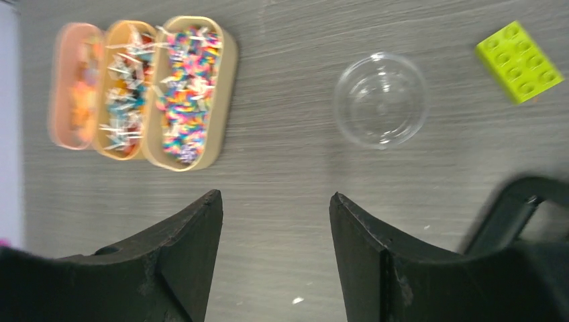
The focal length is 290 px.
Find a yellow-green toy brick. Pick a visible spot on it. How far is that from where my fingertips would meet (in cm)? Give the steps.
Where the fingertips would meet: at (275, 199), depth ≈ 14.9 cm
Yellow-green toy brick: at (510, 54), depth ≈ 24.5 cm
Forward = object depth - fingertip depth = 24.5 - 14.9 = 9.6 cm
Right of the fingertips ≈ 20.0 cm
Down from the fingertips ≈ -11.3 cm
Straight-line distance = sqrt(forward^2 + right^2 + down^2) = sqrt(9.6^2 + 20.0^2 + (-11.3)^2) = 24.9 cm
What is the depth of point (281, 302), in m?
0.356
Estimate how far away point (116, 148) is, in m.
0.427
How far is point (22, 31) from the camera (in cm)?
56.6
